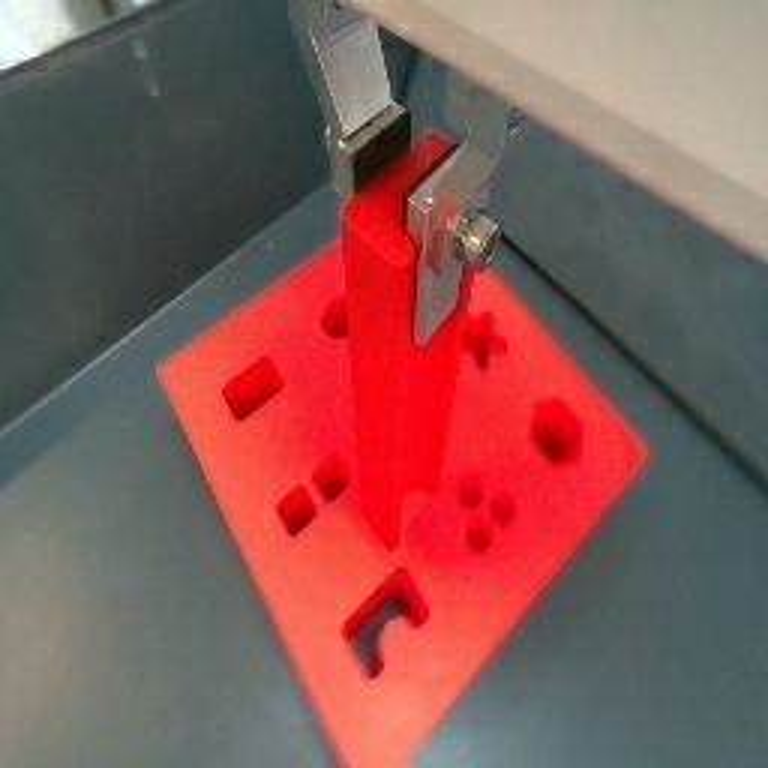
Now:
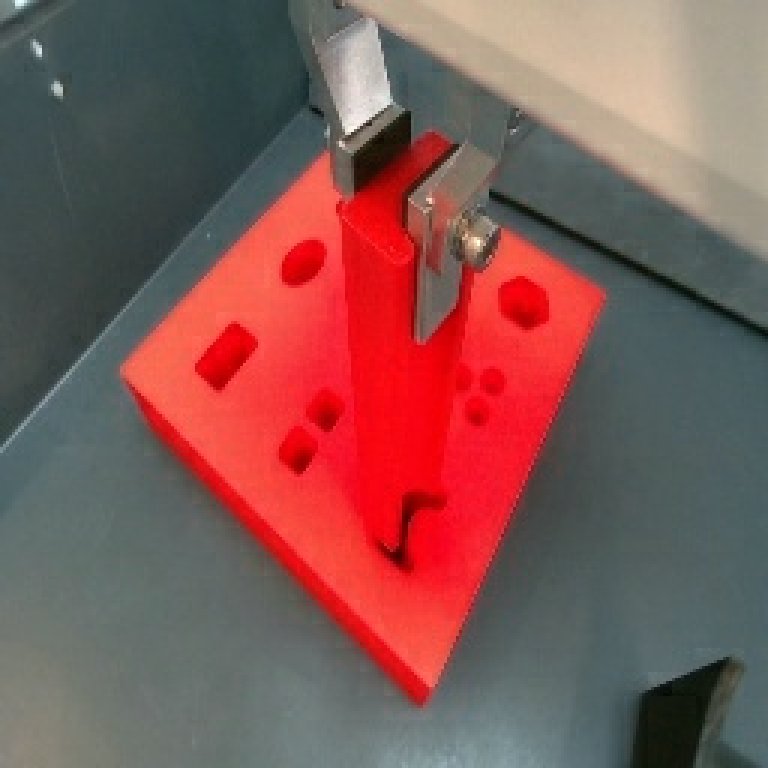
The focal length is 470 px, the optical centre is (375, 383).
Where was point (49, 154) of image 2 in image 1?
[135, 145]
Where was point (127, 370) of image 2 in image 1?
[162, 370]
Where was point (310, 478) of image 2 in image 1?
[303, 544]
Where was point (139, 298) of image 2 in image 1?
[196, 289]
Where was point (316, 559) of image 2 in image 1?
[290, 628]
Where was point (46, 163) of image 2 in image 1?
[131, 152]
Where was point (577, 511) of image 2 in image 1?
[569, 665]
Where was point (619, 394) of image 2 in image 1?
[645, 554]
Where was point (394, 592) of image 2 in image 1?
[355, 692]
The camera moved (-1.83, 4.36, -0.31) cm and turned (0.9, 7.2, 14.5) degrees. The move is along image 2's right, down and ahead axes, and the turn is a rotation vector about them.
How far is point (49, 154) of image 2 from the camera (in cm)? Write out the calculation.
In image 1: (135, 145)
Lens distortion: small, but non-square pixels can throw off triangulation
Depth by eye ≈ 30.6 cm
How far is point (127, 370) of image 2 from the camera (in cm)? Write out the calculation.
In image 1: (162, 370)
Lens distortion: small
With the camera's turn undone = (162, 370) rotated by (-0.9, -7.2, -14.5) degrees = (91, 442)
Shift in y = 442 - 370 = 72 px
Pixels from centre = 442 - 383 = 59 px
Depth = (focal length × move down - pixels from centre × move ahead) / shift = (470 × 4.36 - 59 × (-0.31)) / 72 = (2049.2 - (-18.29)) / 72 = 2067.49 / 72 = 28.7 cm
